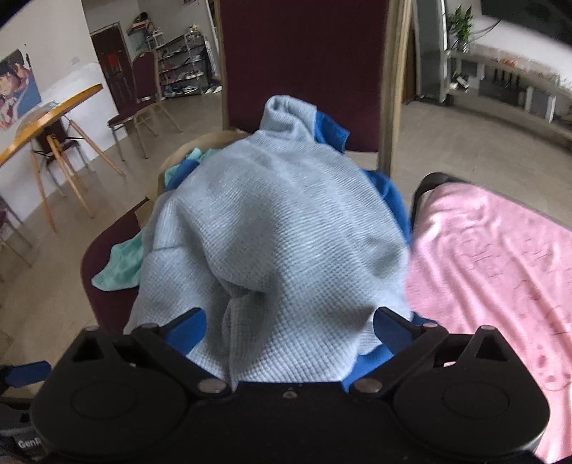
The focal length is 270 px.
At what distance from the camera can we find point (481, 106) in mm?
1429

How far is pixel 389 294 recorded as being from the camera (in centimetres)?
16.5

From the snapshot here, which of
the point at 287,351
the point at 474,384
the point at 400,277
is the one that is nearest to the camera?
the point at 474,384

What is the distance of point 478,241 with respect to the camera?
0.300 meters

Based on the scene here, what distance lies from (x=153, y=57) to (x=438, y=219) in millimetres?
2213

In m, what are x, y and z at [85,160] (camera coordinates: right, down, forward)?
(-2.206, -0.934, 2.109)

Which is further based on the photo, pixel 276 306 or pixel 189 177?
pixel 189 177

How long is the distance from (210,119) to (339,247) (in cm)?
238.6

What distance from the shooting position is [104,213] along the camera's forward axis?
132.3cm

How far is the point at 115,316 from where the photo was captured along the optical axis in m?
0.246

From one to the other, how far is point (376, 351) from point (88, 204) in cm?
202.8

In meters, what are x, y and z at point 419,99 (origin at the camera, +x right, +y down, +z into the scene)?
(1.023, -1.179, 1.696)

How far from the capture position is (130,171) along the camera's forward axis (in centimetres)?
168.2

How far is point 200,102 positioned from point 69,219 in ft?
6.975

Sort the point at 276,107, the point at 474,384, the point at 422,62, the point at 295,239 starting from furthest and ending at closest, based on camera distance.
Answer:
the point at 422,62 → the point at 276,107 → the point at 295,239 → the point at 474,384

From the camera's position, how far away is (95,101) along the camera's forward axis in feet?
6.469

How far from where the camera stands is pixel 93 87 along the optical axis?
106.7 centimetres

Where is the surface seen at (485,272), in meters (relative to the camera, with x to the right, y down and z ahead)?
(0.243, 0.032, 0.266)

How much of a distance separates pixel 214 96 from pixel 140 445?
3.610 metres

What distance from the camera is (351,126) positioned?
0.332 m

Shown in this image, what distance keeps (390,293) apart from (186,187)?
0.579 ft

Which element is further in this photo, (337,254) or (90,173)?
(90,173)
